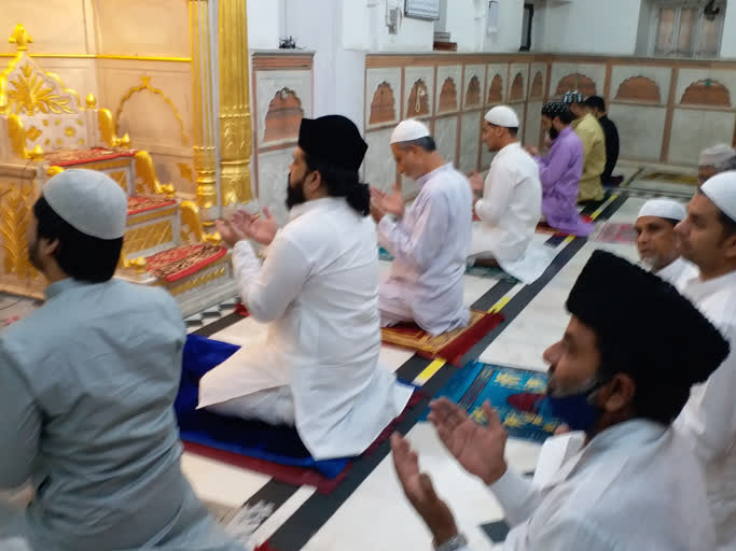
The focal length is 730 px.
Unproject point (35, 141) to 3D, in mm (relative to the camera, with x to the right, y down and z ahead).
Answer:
(-2030, -818, 4457)

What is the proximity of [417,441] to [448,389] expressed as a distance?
51cm

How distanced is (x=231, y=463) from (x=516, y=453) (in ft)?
3.65

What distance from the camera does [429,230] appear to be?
12.5ft

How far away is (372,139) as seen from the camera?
6.69m

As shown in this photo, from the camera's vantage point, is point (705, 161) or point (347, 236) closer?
point (347, 236)

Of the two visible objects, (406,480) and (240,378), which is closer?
(406,480)

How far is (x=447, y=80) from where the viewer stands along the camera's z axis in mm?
7954

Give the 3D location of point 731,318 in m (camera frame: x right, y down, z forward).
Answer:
(0.89, 0.10, 1.78)

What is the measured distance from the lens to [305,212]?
270cm

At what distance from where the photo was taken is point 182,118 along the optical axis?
14.8 feet

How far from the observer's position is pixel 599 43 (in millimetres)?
10605

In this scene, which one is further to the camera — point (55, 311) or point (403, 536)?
point (403, 536)

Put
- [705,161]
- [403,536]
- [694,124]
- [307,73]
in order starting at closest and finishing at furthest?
[403,536]
[705,161]
[307,73]
[694,124]

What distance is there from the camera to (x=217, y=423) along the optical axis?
2.92 m

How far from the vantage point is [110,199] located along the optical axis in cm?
149

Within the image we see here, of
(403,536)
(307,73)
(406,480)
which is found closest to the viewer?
(406,480)

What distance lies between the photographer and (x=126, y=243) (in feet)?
13.9

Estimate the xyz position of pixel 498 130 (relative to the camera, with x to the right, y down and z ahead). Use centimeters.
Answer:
(89, -99, 498)

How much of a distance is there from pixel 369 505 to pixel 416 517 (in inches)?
6.6

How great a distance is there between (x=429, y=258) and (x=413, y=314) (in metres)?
0.35

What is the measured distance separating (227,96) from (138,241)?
1.03 meters

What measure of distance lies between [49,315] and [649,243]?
2401mm
